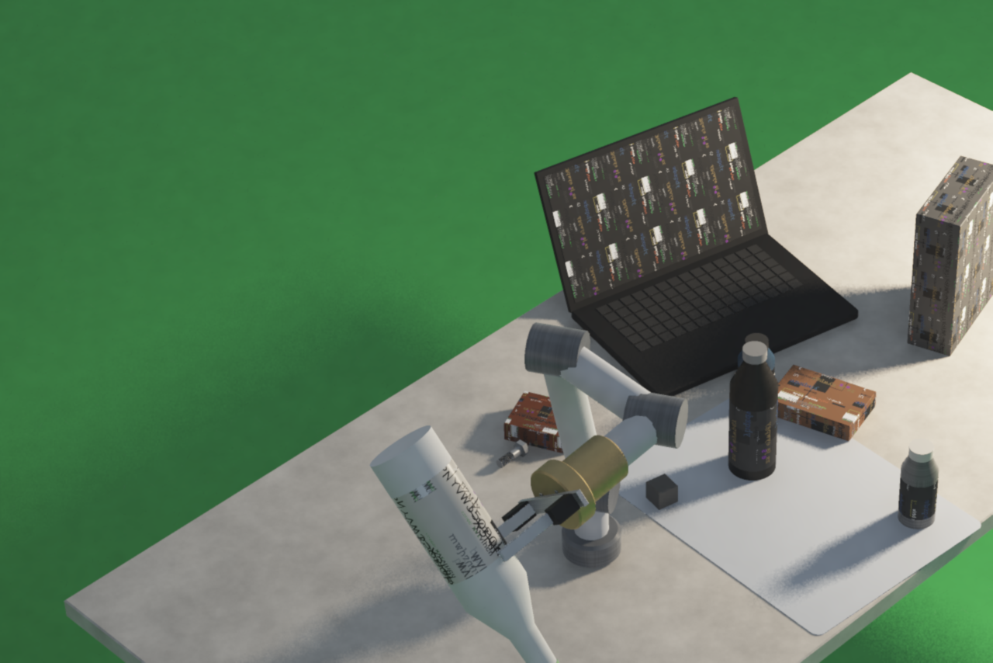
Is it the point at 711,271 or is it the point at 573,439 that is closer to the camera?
the point at 573,439

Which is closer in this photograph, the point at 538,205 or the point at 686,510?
the point at 686,510

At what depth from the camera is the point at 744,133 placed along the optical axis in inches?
155.02

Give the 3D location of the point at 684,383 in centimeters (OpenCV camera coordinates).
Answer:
(24.5, 6.8, 372.6)

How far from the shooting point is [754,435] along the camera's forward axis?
11.620ft

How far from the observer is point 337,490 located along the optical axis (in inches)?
141.86

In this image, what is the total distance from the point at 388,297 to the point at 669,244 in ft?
5.25

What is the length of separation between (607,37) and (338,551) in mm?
2815

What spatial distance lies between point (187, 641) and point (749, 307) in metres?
0.93

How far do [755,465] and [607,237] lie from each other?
0.45 meters

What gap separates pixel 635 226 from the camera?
3880 mm

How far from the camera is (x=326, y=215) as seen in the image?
5666 millimetres

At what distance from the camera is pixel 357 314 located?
5.41m

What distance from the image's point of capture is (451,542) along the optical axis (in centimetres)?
295.9

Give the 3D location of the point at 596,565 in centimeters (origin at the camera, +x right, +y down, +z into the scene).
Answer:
(12.2, 28.4, 346.6)

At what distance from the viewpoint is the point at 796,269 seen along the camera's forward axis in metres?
3.91

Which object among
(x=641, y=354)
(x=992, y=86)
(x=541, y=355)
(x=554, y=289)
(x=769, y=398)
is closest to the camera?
(x=541, y=355)
